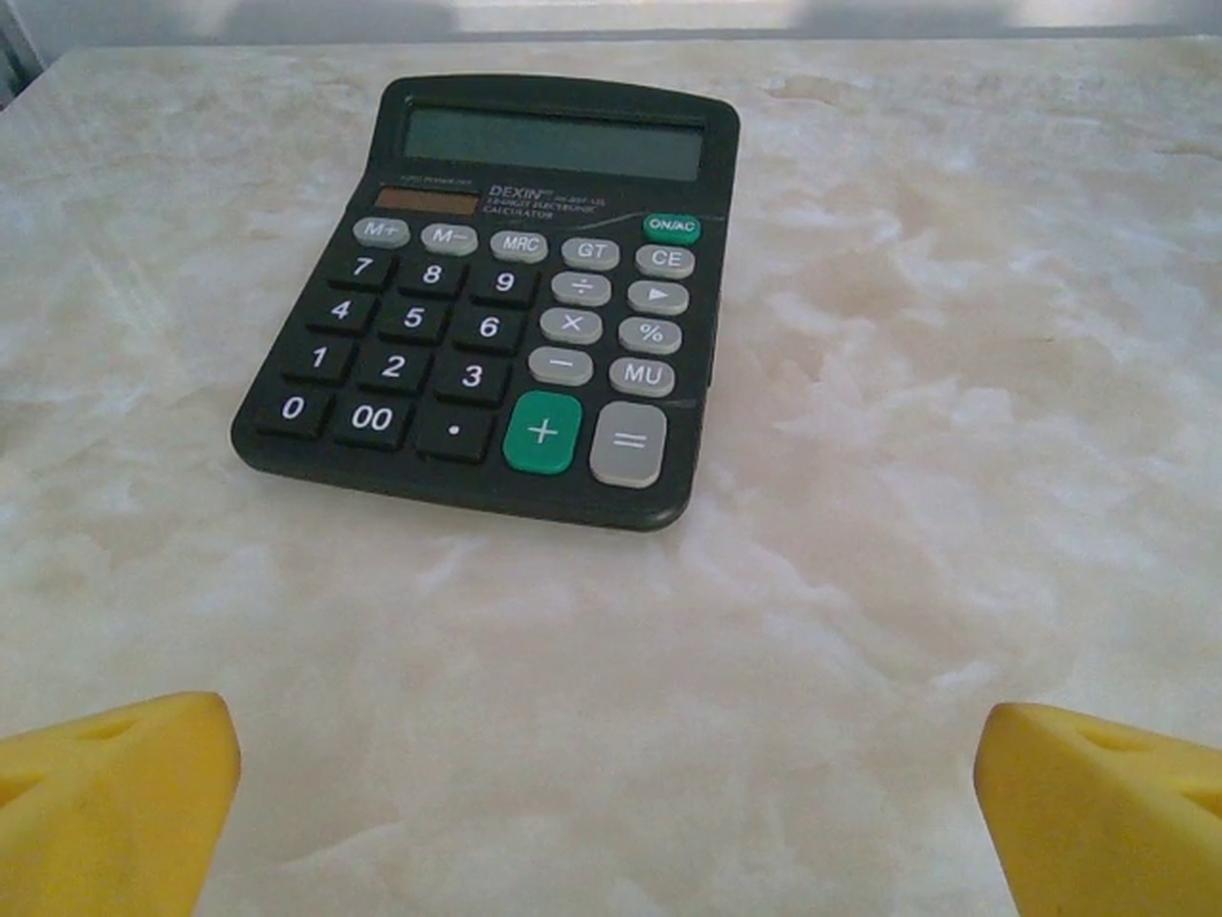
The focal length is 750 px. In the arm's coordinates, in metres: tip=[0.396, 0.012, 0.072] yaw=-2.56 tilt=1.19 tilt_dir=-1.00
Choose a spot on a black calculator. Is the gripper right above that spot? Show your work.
Black calculator: pixel (501, 287)
Where the gripper would land: (597, 865)
Offset right in the image ≈ -0.028 m
Offset up in the image ≈ 0.139 m
Image right, in the arm's axes = (cos(yaw), sin(yaw)) = (cos(-2.56), sin(-2.56)) = (-0.836, -0.549)
Image up, in the arm's axes = (-sin(yaw), cos(yaw)) = (0.549, -0.836)
Move = offset right * image right + offset up * image up = -0.028 * (-0.836, -0.549) + 0.139 * (0.549, -0.836) = (0.100, -0.101) m
Goal = tip + move = (0.396, 0.012) + (0.100, -0.101) = (0.496, -0.089) m
Distance to move = sqrt(0.100^2 + (-0.101)^2) = 0.142 m
Lined up (within 0.02 m)? 0.142 >= 0.02, so no
